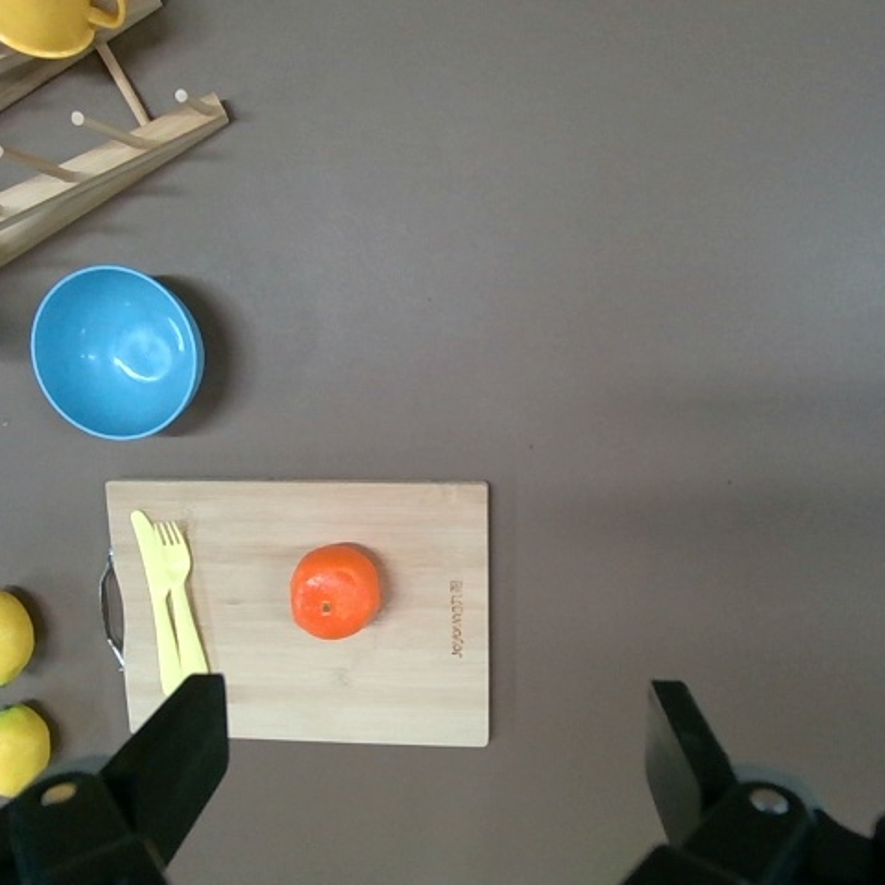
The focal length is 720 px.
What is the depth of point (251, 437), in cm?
61.3
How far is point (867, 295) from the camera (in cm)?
56.4
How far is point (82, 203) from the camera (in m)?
0.572
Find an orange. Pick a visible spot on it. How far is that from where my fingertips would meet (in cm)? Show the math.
Where the fingertips would meet: at (438, 720), depth ≈ 16.4 cm
Orange: at (336, 576), depth ≈ 56.4 cm
Ahead = object depth − fingertip depth = 56.4 − 16.4 = 40.0 cm
Right of the fingertips ≈ -10.5 cm
Down from the fingertips ≈ 3.7 cm
Distance = √(ahead² + right² + down²) = √(40.0² + (-10.5)² + 3.7²) = 41.5 cm
